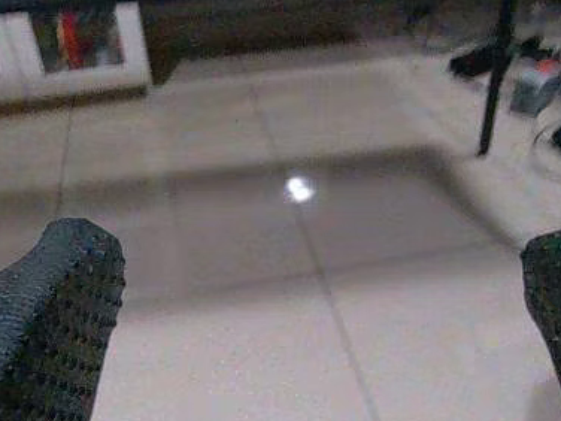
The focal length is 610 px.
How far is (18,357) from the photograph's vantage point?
2.59 inches

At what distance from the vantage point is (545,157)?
1.459m

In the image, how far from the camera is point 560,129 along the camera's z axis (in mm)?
1537

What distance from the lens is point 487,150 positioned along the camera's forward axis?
4.840 feet

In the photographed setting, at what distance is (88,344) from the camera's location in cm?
8.7

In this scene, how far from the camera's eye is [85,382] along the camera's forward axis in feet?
0.281

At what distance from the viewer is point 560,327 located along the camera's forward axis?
0.091 meters

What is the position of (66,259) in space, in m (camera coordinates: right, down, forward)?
(-0.029, 0.007, 0.083)

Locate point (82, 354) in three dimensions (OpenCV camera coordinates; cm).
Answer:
(-2.7, 2.0, 8.4)

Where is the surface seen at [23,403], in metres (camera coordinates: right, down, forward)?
(-0.028, 0.021, 0.066)

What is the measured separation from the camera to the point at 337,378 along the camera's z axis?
99.6 cm

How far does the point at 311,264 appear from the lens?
3.962 ft
